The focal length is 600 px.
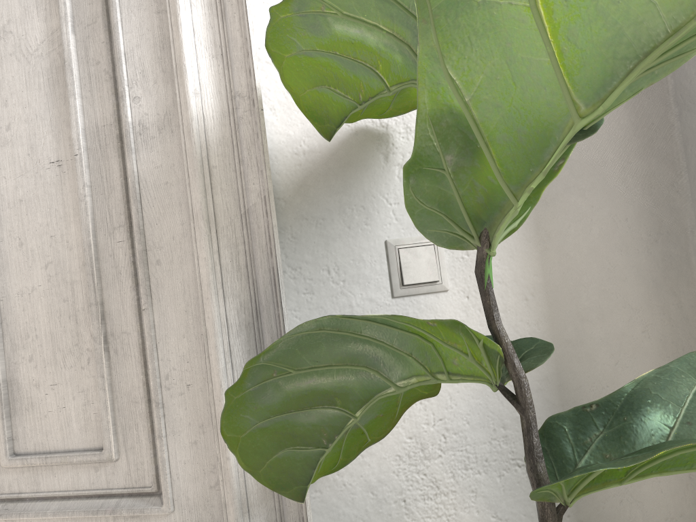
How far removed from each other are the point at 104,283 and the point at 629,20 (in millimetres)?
759

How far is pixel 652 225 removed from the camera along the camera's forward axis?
35.1 inches

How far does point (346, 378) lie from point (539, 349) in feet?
0.65

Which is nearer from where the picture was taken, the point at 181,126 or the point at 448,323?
the point at 448,323

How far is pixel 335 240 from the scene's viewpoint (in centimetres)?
82

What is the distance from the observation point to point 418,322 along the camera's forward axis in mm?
508

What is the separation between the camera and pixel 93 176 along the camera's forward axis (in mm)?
873

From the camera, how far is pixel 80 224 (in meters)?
0.87

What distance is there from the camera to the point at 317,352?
596 millimetres

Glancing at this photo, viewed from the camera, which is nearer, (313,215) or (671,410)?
(671,410)

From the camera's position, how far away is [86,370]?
34.3 inches

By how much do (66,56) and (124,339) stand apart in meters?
0.42

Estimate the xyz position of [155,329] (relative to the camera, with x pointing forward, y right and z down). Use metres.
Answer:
(0.82, -0.26, 0.09)

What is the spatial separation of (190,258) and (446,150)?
18.2 inches

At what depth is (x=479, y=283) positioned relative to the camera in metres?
0.47

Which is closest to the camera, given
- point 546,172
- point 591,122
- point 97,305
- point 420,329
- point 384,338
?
point 546,172

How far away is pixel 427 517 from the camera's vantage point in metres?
0.81

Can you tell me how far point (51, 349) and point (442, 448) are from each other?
0.58 m

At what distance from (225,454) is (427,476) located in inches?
10.7

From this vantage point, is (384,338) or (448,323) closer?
(448,323)

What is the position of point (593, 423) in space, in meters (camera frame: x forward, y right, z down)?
(0.47, 0.19, 0.12)

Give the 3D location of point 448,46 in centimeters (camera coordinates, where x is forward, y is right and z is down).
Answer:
(39, 7, -14)

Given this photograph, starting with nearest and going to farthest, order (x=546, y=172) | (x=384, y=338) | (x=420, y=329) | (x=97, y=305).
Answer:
(x=546, y=172) → (x=420, y=329) → (x=384, y=338) → (x=97, y=305)
